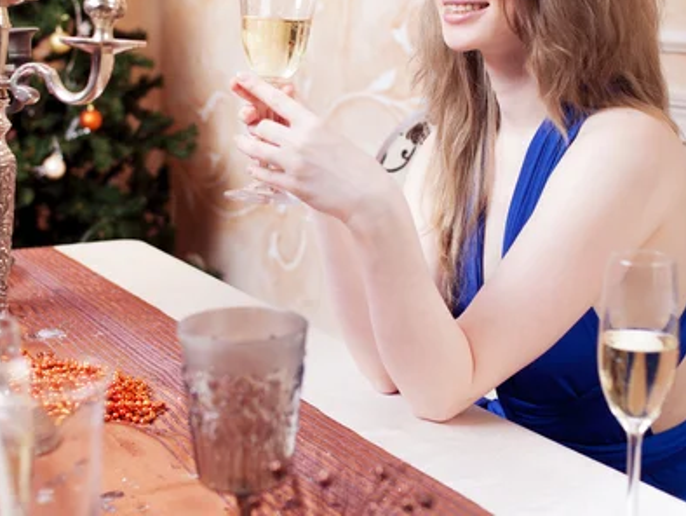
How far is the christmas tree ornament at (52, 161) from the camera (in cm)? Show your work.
Opposite edges: (59, 141), (38, 175)
Actual span ≈ 13.3 cm
Span in the image = √((59 − 38)² + (175 − 141)²) = 40 px
Focal length ≈ 1150 px
Distance from the camera = focal length × actual span ÷ span in the image = 1150 × 13.3 ÷ 40 = 382.4 cm
